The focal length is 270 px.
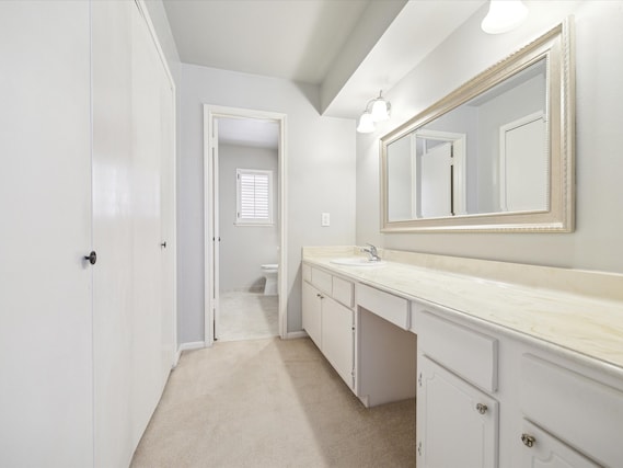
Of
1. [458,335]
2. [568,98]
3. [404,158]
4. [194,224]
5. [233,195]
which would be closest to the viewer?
[458,335]

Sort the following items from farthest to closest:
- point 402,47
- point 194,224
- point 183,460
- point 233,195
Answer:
point 233,195, point 194,224, point 402,47, point 183,460

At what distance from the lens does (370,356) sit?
1507mm

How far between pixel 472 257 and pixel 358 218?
1.43 m

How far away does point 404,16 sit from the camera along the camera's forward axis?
53.4 inches

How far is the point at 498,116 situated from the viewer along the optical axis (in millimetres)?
1230

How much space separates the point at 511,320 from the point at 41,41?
1.35m

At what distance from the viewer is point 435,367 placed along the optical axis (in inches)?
34.7

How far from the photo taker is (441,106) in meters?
1.56

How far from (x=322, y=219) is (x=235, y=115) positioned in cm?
124

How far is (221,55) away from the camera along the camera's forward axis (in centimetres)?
230

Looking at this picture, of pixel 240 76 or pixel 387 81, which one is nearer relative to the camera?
pixel 387 81

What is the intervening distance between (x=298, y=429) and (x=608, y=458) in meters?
1.28

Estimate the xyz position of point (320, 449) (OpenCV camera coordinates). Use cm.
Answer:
(4, 100, 127)

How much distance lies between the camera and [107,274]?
0.97 m

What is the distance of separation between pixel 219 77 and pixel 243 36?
522mm

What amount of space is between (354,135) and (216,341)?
2400 millimetres

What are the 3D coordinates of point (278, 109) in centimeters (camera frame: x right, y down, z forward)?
(-30, -118, 260)

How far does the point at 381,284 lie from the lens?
1.18 meters

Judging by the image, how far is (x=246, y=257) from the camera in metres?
4.76

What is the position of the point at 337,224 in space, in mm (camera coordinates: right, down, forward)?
(270, -96, 2732)

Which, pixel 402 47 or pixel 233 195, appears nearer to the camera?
pixel 402 47
